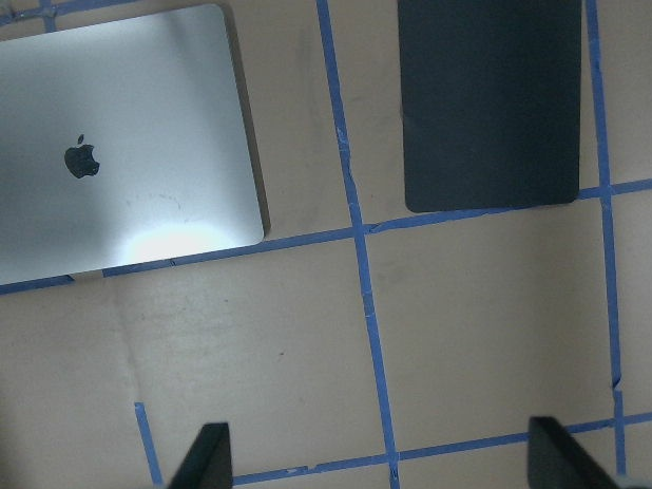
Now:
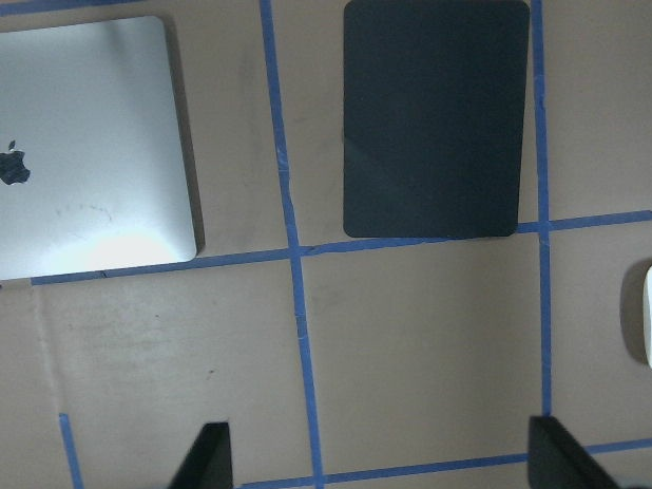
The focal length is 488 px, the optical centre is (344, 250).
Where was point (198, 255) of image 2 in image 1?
[265, 238]
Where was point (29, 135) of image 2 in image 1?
[96, 128]
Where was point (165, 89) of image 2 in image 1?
[227, 75]
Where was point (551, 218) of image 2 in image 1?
[612, 182]
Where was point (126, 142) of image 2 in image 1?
[191, 130]
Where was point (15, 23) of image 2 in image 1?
[79, 21]
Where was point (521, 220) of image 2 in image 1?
[582, 186]
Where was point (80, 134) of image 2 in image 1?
[146, 125]
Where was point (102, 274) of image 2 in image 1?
[172, 262]
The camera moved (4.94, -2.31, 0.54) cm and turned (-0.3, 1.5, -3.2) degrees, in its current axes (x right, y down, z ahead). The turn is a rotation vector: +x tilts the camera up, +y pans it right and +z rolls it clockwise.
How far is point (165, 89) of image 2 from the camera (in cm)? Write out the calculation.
Same point in image 1: (227, 75)
Lens distortion: small
With the camera's turn undone = (227, 75) rotated by (0.3, -1.5, 3.2) degrees = (223, 64)
Disparity in x = 223 - 165 = 58 px
Pixels from centre = 223 - 344 = -121 px
Depth = (focal length * move right - pixels from centre * move ahead) / disparity = (488 * 4.94 - (-121) * 0.54) / 58 = (2410.72 - (-65.34)) / 58 = 2476.06 / 58 = 42.7 cm
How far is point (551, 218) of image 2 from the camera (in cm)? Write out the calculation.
Same point in image 1: (612, 182)
Lens distortion: small
With the camera's turn undone = (612, 182) rotated by (0.3, -1.5, 3.2) degrees = (599, 195)
Disparity in x = 599 - 551 = 48 px
Pixels from centre = 599 - 344 = 255 px
Depth = (focal length * move right - pixels from centre * move ahead) / disparity = (488 * 4.94 - 255 * 0.54) / 48 = (2410.72 - 137.7) / 48 = 2273.02 / 48 = 47.4 cm
